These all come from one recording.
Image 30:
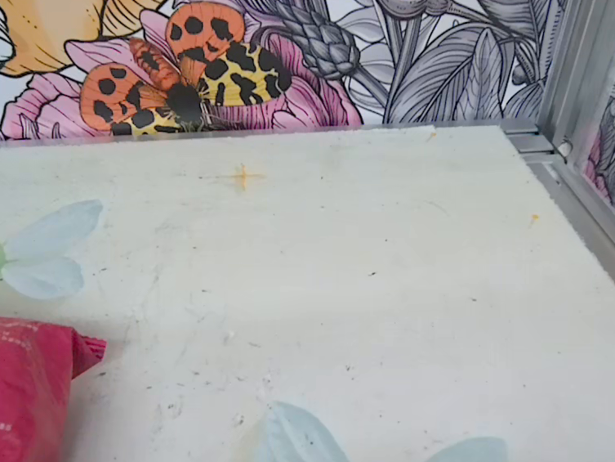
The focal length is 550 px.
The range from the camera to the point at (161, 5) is 41 cm.
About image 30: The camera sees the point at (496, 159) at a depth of 40 cm.
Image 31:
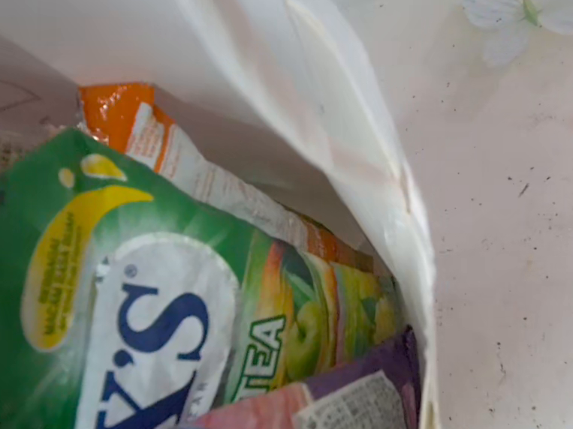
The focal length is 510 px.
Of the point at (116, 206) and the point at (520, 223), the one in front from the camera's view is the point at (116, 206).
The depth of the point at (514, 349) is 29 cm.
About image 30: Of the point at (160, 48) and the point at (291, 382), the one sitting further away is the point at (160, 48).
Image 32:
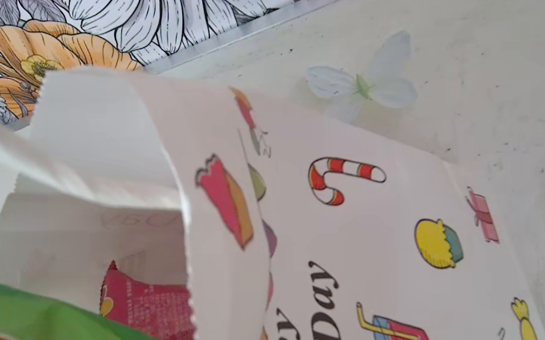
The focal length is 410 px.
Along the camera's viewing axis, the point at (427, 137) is 39 cm out.
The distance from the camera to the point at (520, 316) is 24 cm.
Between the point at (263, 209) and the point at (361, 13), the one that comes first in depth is the point at (263, 209).
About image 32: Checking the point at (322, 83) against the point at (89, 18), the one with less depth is the point at (322, 83).
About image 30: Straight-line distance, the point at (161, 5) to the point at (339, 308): 25 cm.
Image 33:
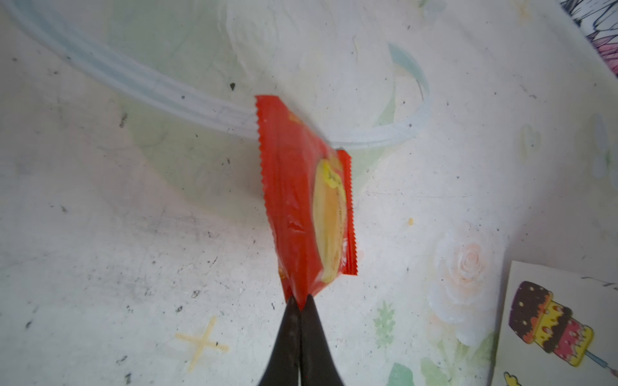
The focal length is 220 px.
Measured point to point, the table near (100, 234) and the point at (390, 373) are 23 cm apart.
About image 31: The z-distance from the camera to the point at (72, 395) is 11 cm.
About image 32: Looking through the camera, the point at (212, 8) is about 55 cm away.
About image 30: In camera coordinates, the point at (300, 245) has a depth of 32 cm.
